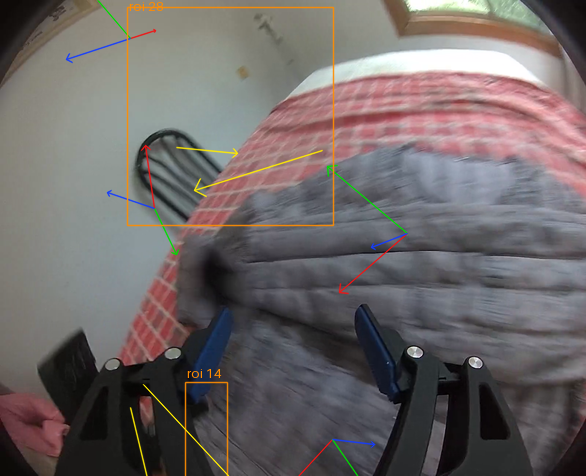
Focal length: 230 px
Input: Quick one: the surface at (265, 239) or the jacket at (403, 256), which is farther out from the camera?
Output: The surface at (265, 239) sits farther back.
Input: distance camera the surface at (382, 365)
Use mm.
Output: Somewhere near 72 millimetres.
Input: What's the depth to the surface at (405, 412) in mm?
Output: Somewhere near 45 millimetres.
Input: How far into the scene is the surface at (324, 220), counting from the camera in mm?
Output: Looks like 238 millimetres.
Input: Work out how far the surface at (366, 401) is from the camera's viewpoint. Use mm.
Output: Around 145 millimetres.
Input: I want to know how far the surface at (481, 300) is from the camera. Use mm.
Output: Estimated at 117 millimetres.
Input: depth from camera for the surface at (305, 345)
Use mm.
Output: Around 198 millimetres.
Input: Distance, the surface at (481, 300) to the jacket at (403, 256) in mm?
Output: 78 millimetres or so.
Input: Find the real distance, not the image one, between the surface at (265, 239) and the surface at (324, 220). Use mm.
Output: About 77 millimetres apart.
